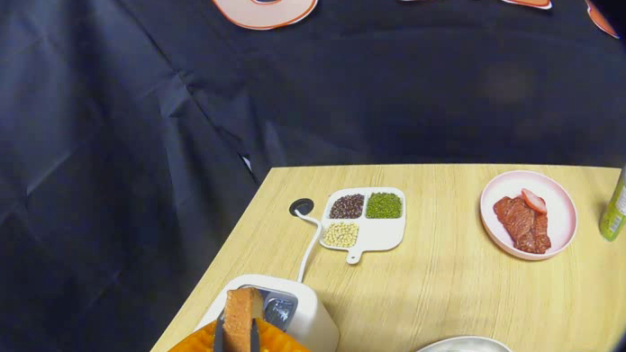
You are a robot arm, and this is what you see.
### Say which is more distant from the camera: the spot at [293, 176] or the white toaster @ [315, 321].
It's the spot at [293, 176].

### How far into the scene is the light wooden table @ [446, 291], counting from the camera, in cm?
Maybe 38.6 cm.

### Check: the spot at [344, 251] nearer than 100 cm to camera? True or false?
true

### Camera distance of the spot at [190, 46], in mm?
Approximately 743 mm.

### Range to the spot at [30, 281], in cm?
The camera is 41.0 cm from the spot at [30, 281].

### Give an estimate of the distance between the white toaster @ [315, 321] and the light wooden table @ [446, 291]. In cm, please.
24.4 cm or so.

